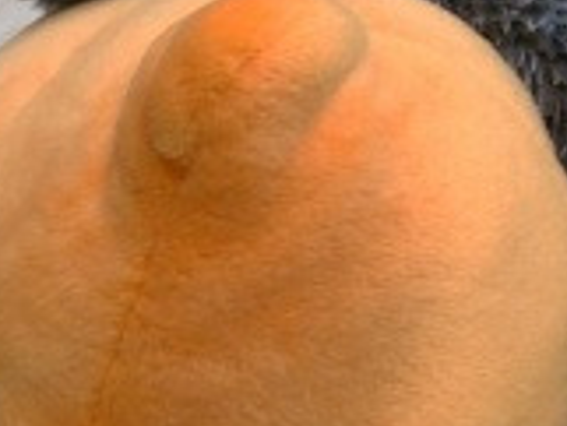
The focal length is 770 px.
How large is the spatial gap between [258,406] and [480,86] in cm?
4.0

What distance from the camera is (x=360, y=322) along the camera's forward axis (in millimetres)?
73

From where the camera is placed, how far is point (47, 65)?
0.294 ft

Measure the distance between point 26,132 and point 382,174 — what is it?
0.04m

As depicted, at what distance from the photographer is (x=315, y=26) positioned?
72 millimetres

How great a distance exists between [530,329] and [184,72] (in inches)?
1.70

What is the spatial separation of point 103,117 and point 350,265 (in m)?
0.03

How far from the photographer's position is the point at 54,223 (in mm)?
76

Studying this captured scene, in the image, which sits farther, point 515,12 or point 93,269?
point 515,12

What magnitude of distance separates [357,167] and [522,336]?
2.5 cm

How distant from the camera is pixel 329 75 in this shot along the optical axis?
0.07m

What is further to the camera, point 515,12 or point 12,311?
point 515,12

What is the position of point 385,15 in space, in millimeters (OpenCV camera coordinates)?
(10, -20, 82)

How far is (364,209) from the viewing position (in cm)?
7.3

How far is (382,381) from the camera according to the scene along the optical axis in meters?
0.07

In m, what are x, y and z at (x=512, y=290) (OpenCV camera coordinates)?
(0.022, 0.008, 0.079)

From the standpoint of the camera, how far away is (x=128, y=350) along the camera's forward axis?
0.07 metres

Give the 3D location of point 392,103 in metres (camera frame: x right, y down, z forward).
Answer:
(0.010, -0.010, 0.076)

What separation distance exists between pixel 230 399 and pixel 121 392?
0.035 ft

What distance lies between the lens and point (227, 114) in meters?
0.07

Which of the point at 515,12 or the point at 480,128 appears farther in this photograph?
the point at 515,12
